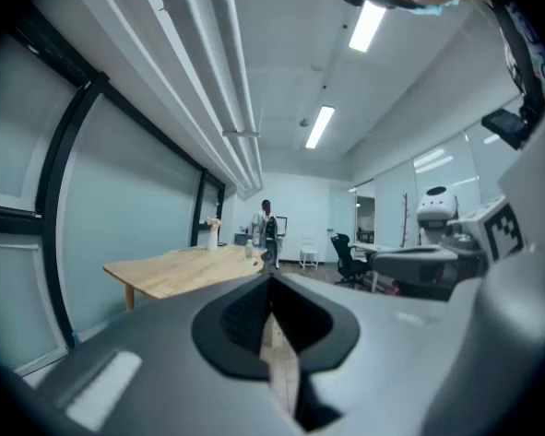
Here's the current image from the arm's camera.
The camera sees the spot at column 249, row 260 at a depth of 1.2 m.
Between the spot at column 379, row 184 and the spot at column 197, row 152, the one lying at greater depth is the spot at column 379, row 184.
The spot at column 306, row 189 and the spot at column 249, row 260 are 3.5 m apart.
